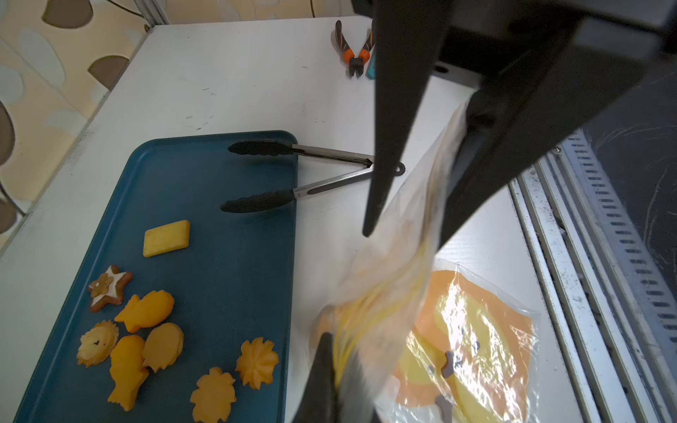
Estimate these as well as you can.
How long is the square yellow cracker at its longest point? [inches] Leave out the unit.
2.3
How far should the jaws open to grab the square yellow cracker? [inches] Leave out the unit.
1.4
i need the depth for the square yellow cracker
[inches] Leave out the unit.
11.8
